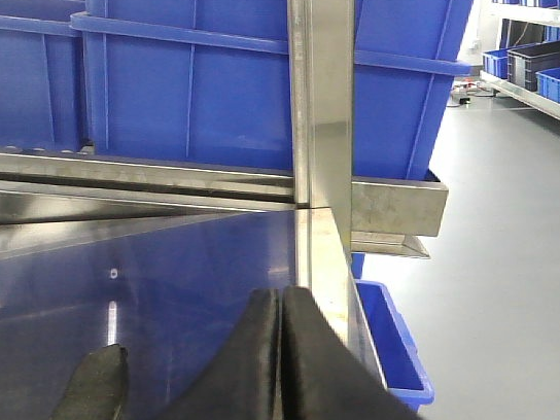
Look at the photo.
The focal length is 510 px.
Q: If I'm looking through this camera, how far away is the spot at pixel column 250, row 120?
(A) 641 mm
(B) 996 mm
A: A
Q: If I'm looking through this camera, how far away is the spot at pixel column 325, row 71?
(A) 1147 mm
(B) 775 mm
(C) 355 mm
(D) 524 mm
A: D
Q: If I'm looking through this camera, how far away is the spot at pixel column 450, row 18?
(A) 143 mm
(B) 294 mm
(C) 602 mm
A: C
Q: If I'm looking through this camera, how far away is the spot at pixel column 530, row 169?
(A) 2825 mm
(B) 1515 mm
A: A
